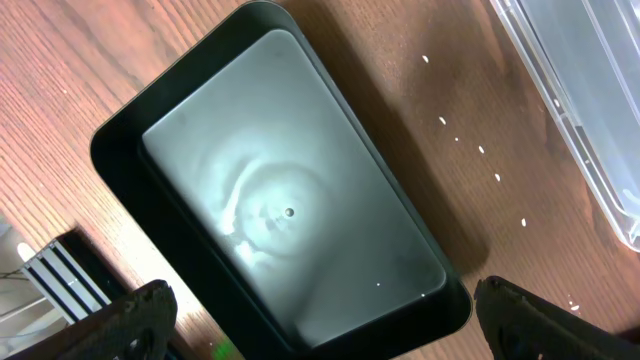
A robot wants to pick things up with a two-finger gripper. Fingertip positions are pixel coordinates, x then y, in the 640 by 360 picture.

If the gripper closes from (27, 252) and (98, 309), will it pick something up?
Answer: Yes

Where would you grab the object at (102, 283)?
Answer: [[37, 243], [97, 309]]

